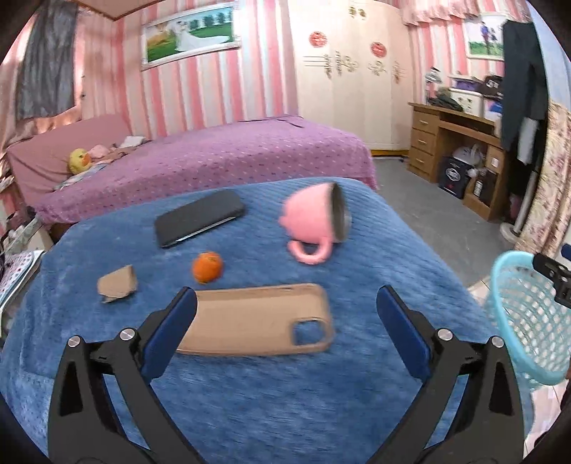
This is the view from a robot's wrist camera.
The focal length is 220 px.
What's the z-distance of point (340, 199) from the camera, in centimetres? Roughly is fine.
Maybe 30 centimetres.

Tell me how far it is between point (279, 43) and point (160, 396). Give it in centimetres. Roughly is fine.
Just about 320 centimetres.

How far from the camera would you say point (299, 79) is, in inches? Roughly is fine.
About 75 inches from the camera.

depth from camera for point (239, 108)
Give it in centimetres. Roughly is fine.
Around 251 centimetres.

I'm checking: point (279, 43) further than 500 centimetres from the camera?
No.

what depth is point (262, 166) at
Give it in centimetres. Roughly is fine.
94 centimetres or so.

